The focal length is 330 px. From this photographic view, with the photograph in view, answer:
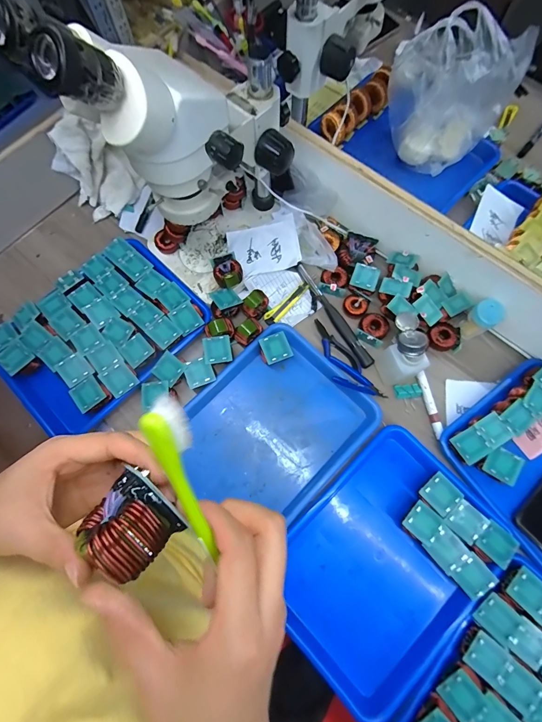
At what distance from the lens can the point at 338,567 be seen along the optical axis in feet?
1.601

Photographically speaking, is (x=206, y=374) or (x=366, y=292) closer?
(x=206, y=374)

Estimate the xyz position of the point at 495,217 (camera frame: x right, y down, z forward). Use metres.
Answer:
(0.456, -0.291, 0.669)

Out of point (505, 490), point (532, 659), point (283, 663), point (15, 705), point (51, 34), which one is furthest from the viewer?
point (283, 663)

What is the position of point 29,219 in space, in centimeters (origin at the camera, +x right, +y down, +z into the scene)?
(-48.3, -28.3, 66.6)

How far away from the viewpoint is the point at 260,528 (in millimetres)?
164

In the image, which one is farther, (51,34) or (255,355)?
(255,355)

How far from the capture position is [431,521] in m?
0.469

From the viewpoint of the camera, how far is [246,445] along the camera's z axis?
547 mm

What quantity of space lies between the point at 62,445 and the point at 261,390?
15.60 inches

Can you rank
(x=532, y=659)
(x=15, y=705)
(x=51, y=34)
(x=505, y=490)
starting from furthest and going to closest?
(x=505, y=490), (x=532, y=659), (x=51, y=34), (x=15, y=705)

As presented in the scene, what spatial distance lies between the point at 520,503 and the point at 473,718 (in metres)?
0.288

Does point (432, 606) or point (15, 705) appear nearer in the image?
point (15, 705)

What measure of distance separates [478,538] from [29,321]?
2.555ft

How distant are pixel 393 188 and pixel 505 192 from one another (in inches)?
12.17

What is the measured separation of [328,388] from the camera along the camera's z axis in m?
0.568

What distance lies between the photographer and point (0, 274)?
66.7cm

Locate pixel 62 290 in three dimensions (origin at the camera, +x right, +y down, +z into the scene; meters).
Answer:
(-0.360, -0.120, 0.572)

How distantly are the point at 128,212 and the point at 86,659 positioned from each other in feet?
2.332

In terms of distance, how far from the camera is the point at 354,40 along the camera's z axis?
0.581m

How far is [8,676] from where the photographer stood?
0.482 feet

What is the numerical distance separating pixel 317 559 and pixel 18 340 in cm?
60.1

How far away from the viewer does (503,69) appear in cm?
56.8
